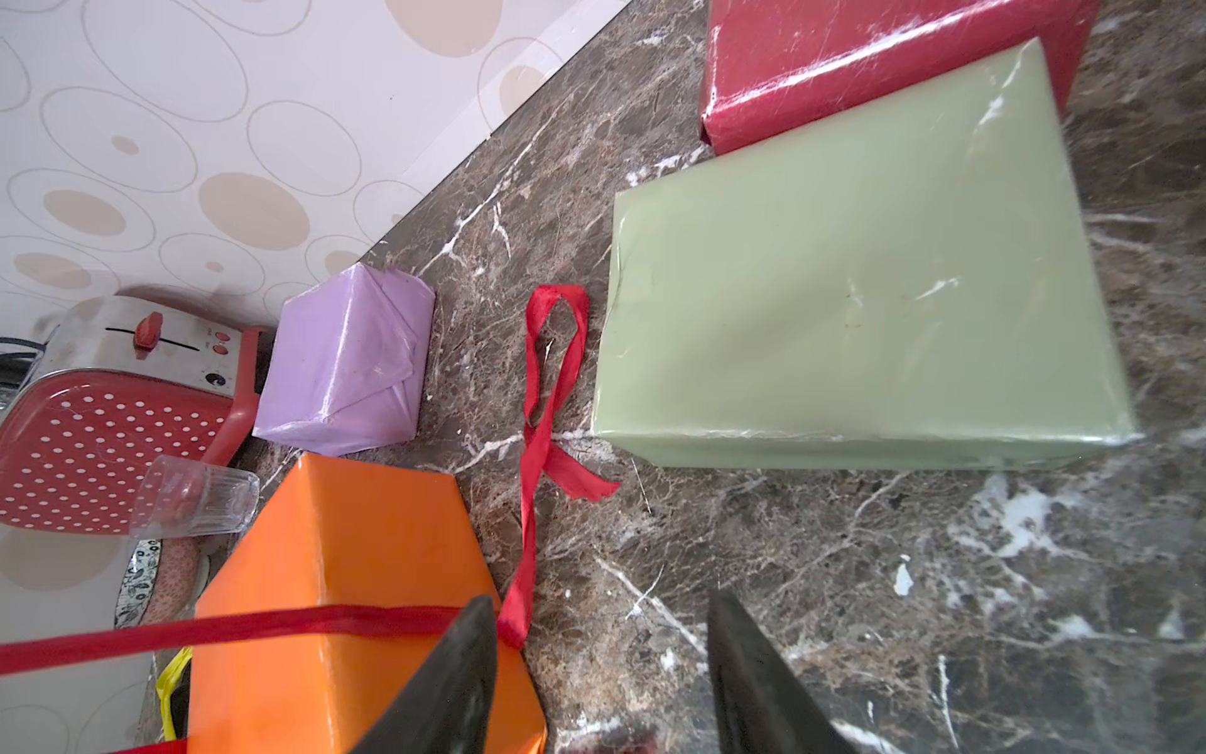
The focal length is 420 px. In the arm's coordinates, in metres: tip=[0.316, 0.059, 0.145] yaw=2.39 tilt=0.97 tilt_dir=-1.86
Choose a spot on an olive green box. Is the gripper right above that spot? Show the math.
Olive green box: at (862, 274)
Where the gripper would land: (758, 582)
Offset right in the image ≈ 0.065 m
Offset up in the image ≈ 0.099 m
Image right, in the arm's axes = (cos(yaw), sin(yaw)) = (cos(2.39), sin(2.39)) = (-0.731, 0.683)
Image up, in the arm's axes = (-sin(yaw), cos(yaw)) = (-0.683, -0.731)
Move = offset right * image right + offset up * image up = 0.065 * (-0.731, 0.683) + 0.099 * (-0.683, -0.731) = (-0.115, -0.028) m
Goal = tip + move = (0.316, 0.059) + (-0.115, -0.028) = (0.201, 0.031) m
Length of the move = sqrt((-0.115)^2 + (-0.028)^2) = 0.118 m
Lined up (within 0.02 m)? 0.118 >= 0.02, so no
